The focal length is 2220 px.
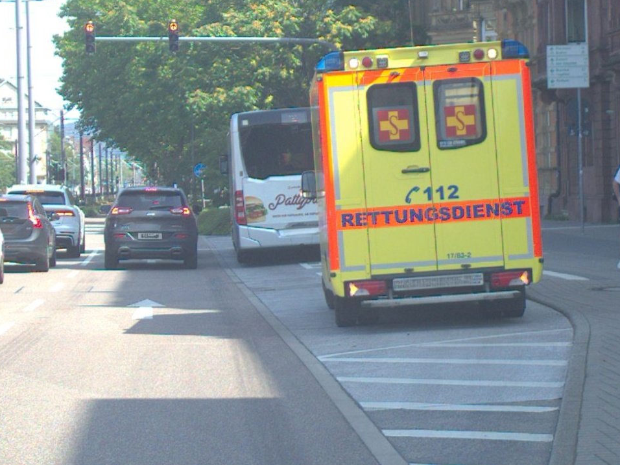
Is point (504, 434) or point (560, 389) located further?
point (560, 389)

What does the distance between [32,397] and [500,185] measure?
739cm

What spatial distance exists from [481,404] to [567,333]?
5.67 m

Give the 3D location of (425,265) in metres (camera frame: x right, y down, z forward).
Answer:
(1.13, 0.32, 21.88)

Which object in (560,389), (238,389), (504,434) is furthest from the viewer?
(238,389)

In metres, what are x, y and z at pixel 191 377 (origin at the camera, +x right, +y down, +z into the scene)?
(-0.91, 1.12, 17.21)

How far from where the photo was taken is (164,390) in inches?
649

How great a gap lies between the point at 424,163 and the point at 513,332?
1.86 metres

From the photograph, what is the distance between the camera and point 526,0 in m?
78.1

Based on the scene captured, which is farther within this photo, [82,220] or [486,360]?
[82,220]

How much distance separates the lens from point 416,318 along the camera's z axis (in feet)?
78.6

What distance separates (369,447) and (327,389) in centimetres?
359

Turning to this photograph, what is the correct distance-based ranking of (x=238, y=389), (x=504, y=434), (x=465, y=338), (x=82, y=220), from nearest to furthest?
(x=504, y=434), (x=238, y=389), (x=465, y=338), (x=82, y=220)

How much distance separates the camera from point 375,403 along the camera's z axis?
50.6ft

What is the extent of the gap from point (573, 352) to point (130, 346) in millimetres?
4649

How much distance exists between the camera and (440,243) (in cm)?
2188

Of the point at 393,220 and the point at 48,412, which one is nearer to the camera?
the point at 48,412

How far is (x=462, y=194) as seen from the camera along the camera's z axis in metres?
21.9

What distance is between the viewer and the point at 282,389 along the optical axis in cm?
1649

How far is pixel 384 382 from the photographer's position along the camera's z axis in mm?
16780

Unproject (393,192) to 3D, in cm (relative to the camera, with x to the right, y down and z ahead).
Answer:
(83, -39, 2186)

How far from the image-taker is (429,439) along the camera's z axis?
13186 mm

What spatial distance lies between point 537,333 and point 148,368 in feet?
13.9
